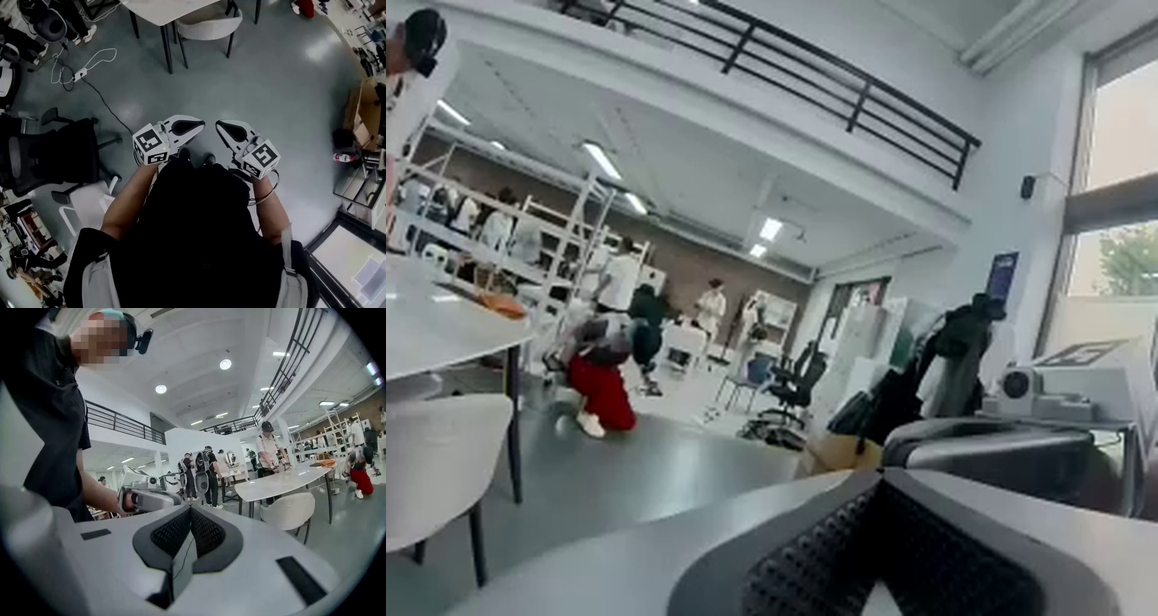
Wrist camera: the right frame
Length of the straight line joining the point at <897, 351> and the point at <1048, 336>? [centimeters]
136.5 centimeters
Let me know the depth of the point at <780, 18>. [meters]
3.346 meters
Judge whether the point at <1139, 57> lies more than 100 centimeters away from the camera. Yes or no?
yes
